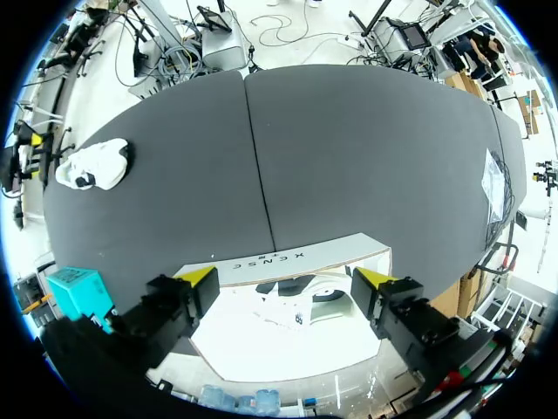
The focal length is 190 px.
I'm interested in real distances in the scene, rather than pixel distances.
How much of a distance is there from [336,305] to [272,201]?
223 mm

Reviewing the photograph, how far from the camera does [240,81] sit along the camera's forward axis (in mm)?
303

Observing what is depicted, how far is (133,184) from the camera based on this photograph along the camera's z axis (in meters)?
0.310

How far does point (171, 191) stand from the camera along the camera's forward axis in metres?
0.317

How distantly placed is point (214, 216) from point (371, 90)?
1.409ft

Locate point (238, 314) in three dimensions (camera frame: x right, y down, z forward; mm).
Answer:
(-83, 204, 295)

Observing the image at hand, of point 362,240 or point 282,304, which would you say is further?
point 362,240

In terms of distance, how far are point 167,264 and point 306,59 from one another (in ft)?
4.669

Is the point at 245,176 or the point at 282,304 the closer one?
the point at 282,304

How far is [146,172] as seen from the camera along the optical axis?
12.19 inches

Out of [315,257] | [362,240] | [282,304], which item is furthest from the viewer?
[362,240]

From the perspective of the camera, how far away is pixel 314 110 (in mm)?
317

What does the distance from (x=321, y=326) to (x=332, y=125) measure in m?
0.367

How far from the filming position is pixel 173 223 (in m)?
0.324

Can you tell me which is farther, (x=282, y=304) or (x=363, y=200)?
(x=363, y=200)

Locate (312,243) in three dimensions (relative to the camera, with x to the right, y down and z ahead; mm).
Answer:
(57, 72, 341)

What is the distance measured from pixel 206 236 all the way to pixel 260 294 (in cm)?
15.4

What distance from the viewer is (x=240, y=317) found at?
30.0 centimetres

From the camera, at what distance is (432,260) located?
368 mm

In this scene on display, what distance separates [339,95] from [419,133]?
0.226 metres

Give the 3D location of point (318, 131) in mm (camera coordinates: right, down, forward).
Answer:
(68, -140, 321)

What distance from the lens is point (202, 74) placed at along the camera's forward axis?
33.56 inches

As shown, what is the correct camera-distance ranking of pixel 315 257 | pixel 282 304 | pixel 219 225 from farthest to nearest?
pixel 219 225 > pixel 315 257 > pixel 282 304
